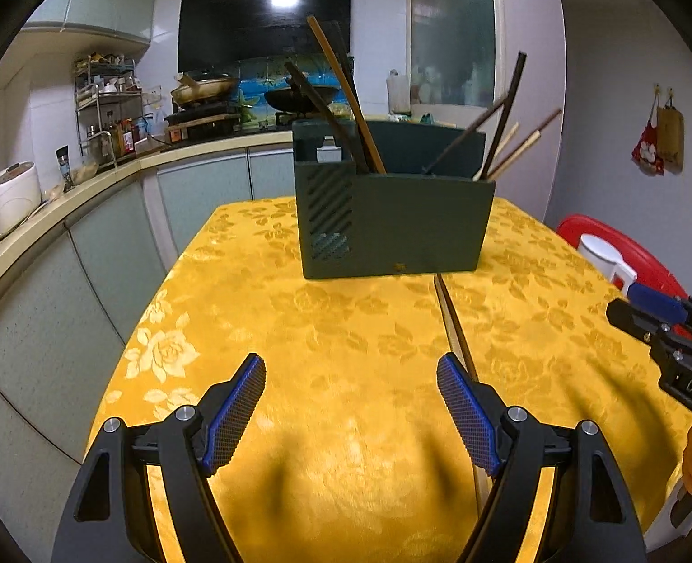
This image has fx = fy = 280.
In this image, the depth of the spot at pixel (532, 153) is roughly 70.3 cm.
